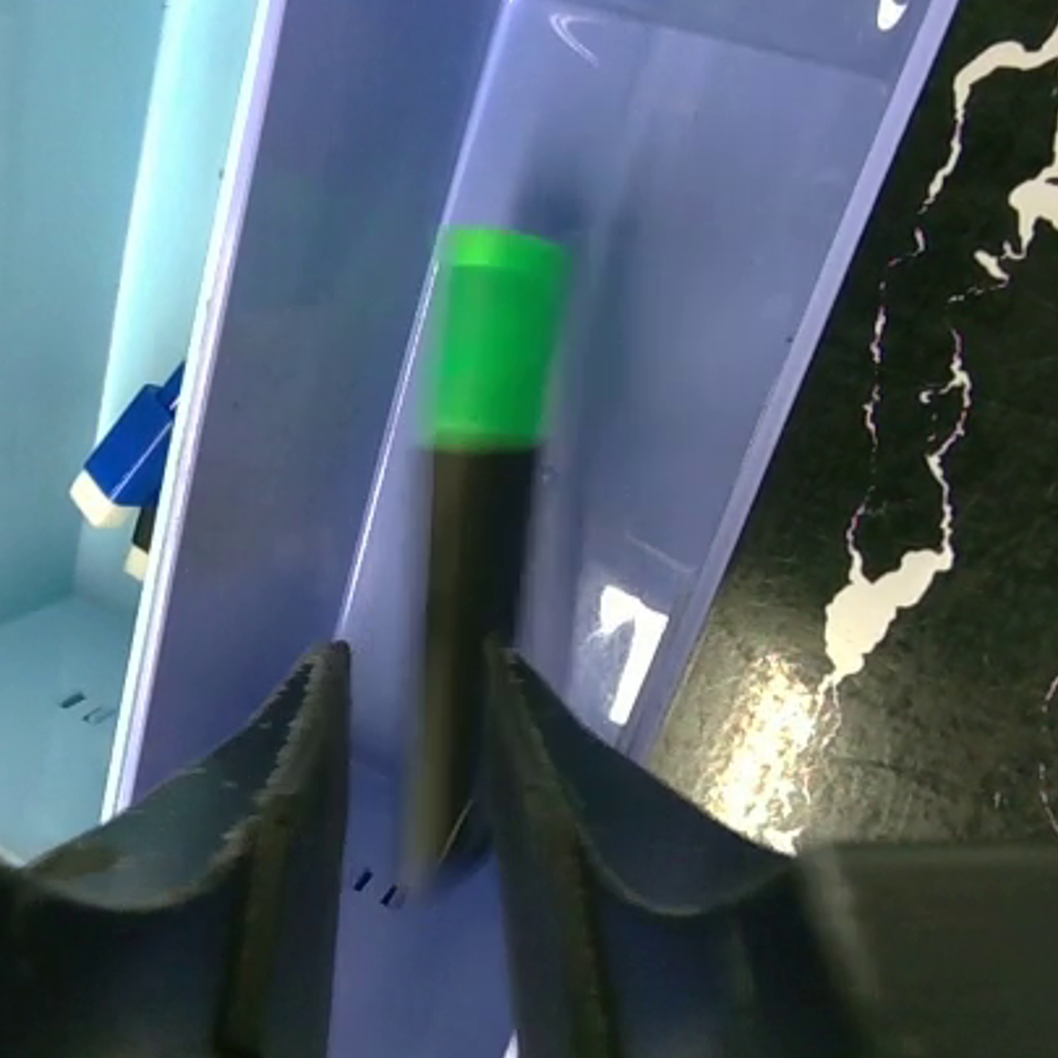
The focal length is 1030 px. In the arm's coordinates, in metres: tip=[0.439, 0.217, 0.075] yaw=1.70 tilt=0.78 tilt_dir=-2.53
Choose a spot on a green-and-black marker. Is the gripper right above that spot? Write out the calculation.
Green-and-black marker: at (500, 278)
Going straight down, the gripper lands at: (475, 630)
Gap right in the picture ≈ 0.005 m
Gap up in the picture ≈ 0.056 m
Picture right, in the arm's axes = (cos(yaw), sin(yaw)) = (cos(1.70), sin(1.70)) = (-0.129, 0.992)
Picture up, in the arm's axes = (-sin(yaw), cos(yaw)) = (-0.992, -0.129)
Move = gap right × picture right + gap up × picture up = 0.005 × (-0.129, 0.992) + 0.056 × (-0.992, -0.129) = (-0.056, -0.002) m
Target = tip + move = (0.439, 0.217) + (-0.056, -0.002) = (0.383, 0.215) m
Length of the move = √((-0.056)² + (-0.002)²) = 0.056 m
Lined up (within 0.02 m)? 0.056 ≥ 0.02, so no
